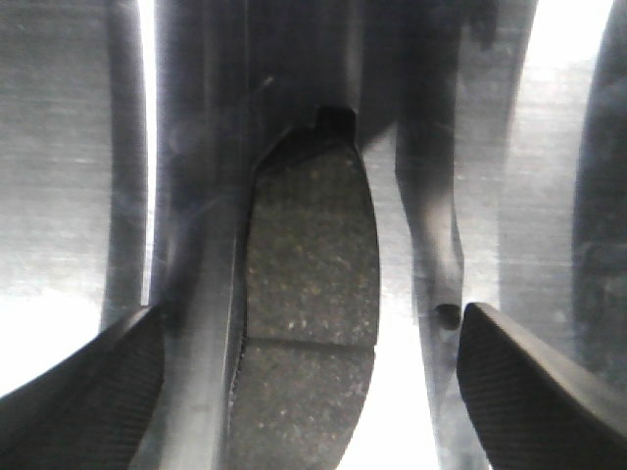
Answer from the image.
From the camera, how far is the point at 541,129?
roughly 12.6 cm

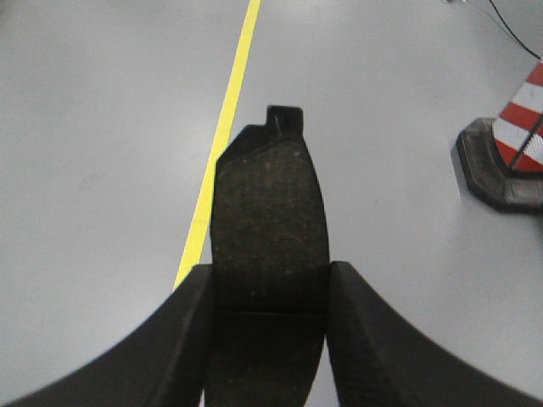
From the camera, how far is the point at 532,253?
roughly 118.0 cm

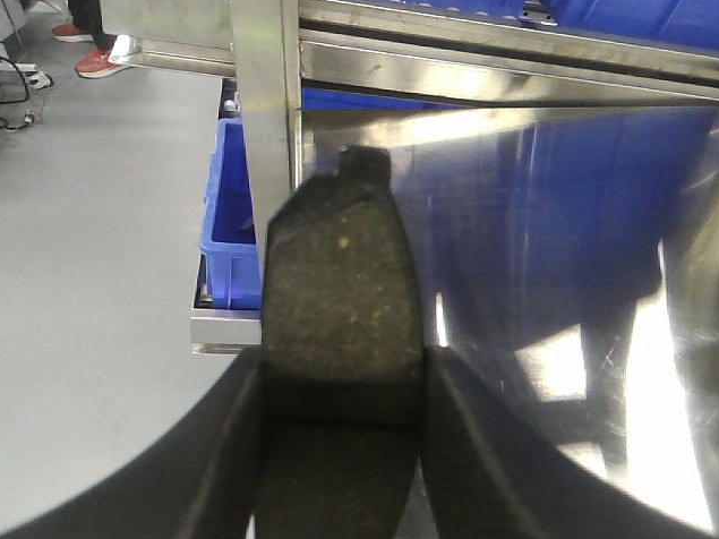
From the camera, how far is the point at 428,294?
roughly 40.8 cm

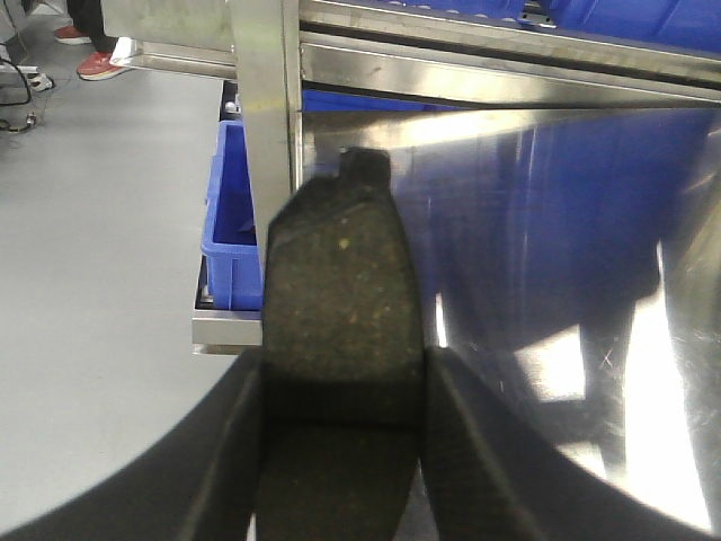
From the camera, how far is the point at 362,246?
roughly 10.7 cm

